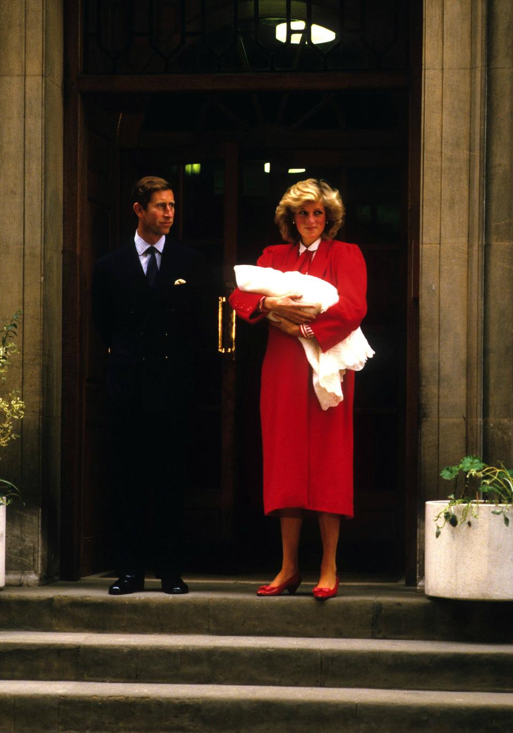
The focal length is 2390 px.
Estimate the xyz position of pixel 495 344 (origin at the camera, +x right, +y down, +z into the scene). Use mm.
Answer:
(1258, -117, 12586)

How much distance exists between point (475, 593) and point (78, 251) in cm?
376

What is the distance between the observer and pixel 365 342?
12336 mm

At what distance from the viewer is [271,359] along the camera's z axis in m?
12.4

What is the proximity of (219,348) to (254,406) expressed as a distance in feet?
3.43

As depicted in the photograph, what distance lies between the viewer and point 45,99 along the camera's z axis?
13.4m

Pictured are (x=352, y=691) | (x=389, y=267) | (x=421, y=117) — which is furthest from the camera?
(x=389, y=267)

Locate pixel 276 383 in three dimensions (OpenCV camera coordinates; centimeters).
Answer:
(10, 9, 1230)

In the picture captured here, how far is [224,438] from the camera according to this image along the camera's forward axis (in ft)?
50.0

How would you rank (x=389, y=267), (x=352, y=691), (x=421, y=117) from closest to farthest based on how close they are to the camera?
(x=352, y=691) < (x=421, y=117) < (x=389, y=267)

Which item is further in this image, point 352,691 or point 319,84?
point 319,84

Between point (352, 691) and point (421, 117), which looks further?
point (421, 117)

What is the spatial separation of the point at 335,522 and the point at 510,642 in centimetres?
123

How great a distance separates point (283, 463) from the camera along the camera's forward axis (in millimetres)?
12055

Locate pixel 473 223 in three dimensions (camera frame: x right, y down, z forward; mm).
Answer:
(1153, -761, 12672)

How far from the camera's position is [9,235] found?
527 inches

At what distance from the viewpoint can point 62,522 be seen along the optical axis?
44.7 ft

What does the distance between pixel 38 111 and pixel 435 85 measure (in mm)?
2259

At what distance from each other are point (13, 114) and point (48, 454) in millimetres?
1922

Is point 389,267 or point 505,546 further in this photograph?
point 389,267

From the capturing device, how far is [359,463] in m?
16.1

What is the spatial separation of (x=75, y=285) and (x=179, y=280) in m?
1.14

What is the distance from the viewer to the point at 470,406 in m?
12.6
